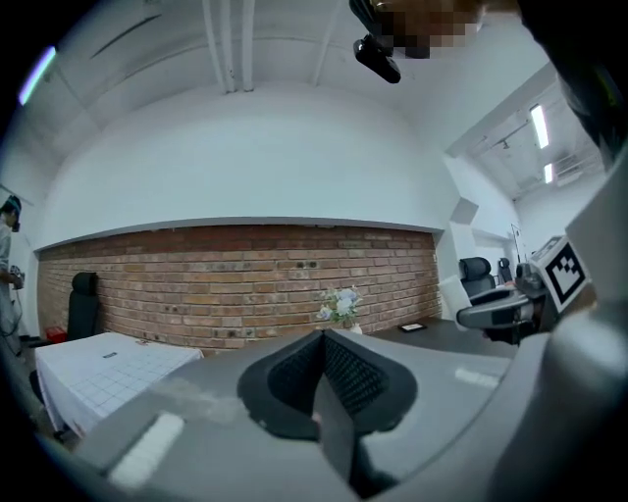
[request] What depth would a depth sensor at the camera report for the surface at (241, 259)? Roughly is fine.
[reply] 72cm
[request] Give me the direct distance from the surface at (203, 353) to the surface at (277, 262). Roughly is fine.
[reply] 64cm
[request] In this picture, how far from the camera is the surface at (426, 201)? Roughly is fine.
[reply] 94cm
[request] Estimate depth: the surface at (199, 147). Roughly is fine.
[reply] 64cm
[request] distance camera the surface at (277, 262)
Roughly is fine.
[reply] 76cm
